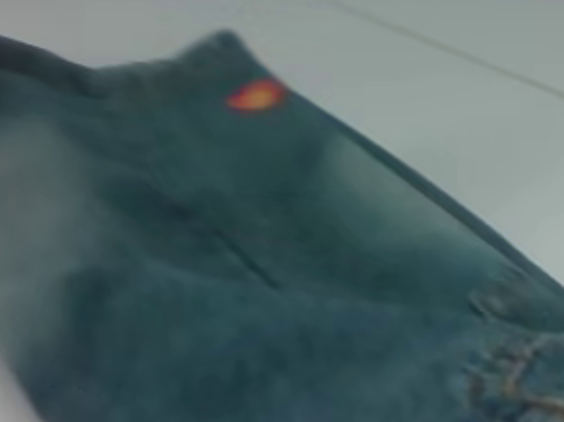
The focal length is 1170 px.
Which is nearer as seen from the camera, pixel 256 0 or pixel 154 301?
pixel 154 301

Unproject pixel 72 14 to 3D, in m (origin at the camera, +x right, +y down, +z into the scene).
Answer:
(-0.115, -0.109, 0.654)

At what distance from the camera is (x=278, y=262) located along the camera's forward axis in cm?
38.8

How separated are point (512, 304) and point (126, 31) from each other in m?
0.33

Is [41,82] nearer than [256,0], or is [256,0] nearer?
[41,82]

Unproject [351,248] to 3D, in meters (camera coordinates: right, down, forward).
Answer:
(0.023, 0.013, 0.394)

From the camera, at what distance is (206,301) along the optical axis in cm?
33.5

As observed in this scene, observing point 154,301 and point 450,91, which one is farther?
point 450,91

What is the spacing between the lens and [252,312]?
32.6 cm

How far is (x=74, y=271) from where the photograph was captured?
1.182ft

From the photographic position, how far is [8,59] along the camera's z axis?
1.547ft

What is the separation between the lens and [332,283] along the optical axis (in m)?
0.38

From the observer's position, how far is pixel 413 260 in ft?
1.27

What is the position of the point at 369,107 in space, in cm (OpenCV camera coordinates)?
(4.0, -4.8, 53.8)

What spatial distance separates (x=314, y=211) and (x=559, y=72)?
0.21 metres

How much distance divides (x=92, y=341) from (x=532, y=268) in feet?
0.49

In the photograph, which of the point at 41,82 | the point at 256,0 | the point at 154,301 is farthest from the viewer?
the point at 256,0

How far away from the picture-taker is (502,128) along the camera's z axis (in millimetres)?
521

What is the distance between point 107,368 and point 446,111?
0.840 ft

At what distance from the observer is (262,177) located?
43.6 cm

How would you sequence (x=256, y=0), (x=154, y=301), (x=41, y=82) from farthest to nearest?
(x=256, y=0), (x=41, y=82), (x=154, y=301)

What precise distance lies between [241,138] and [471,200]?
9.4 centimetres

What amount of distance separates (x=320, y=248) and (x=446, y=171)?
0.10 m
